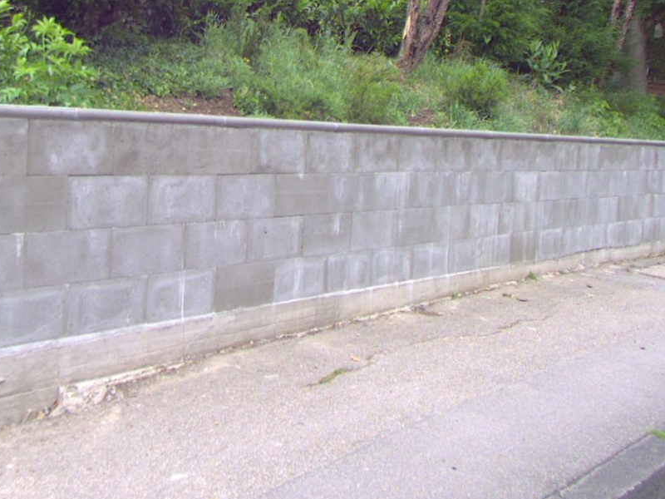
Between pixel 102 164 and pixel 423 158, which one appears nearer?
pixel 102 164

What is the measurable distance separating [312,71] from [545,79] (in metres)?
6.56

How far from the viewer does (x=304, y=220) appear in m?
5.20

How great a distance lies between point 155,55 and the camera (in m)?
6.96

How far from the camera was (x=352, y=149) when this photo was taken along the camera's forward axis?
5456mm

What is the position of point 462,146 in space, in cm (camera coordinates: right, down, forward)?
(96, -76, 655)

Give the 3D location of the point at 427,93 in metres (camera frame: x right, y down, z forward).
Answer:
(1.10, -1.78, 10.07)

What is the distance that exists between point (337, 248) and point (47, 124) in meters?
2.35

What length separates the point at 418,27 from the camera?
35.3 ft

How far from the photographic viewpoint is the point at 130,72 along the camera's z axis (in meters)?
6.53

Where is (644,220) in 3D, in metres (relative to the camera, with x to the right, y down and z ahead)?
(3.21, -0.34, 9.61)

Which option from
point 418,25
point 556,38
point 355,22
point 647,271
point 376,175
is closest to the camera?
point 376,175

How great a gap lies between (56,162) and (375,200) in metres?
2.59

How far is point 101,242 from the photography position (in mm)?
3966

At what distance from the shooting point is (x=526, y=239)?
750 centimetres

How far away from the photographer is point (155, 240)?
4214mm

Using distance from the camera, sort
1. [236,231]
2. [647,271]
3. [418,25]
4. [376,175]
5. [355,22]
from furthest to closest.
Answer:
[355,22], [418,25], [647,271], [376,175], [236,231]

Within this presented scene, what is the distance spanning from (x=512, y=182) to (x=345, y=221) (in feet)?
7.36

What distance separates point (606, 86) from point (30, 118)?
13930mm

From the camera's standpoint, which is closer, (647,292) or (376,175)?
(376,175)

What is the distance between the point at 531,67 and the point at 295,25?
595 centimetres

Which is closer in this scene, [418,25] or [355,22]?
[418,25]

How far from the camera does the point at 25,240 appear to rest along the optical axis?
3584 millimetres
